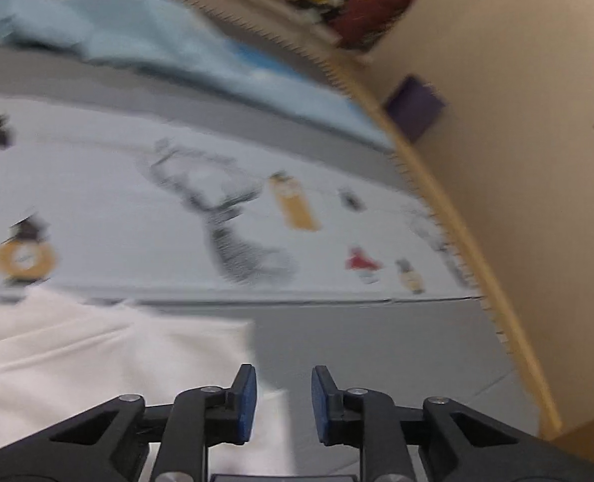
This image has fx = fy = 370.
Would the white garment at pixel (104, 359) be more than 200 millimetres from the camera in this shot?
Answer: yes
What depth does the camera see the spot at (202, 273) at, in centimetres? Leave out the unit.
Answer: 38.9
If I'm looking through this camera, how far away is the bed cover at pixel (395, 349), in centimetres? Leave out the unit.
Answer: 50.7
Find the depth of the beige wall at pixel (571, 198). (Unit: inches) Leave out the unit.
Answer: 40.7
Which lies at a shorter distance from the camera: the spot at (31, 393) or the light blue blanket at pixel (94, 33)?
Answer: spot at (31, 393)
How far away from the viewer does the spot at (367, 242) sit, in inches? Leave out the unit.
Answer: 25.8
